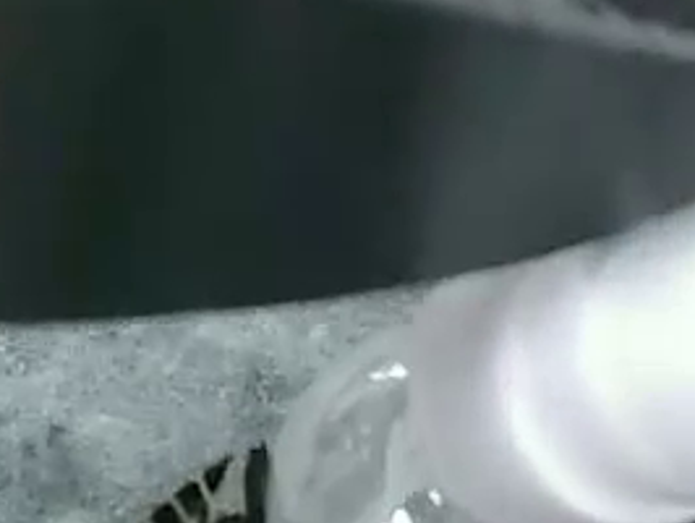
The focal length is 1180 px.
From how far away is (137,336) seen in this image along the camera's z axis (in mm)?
235

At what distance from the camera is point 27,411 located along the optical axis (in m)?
0.223

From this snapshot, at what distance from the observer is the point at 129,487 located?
216 millimetres

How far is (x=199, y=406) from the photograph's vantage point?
0.227 m

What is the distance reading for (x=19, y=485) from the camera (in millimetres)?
215

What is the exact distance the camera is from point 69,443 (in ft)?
0.723
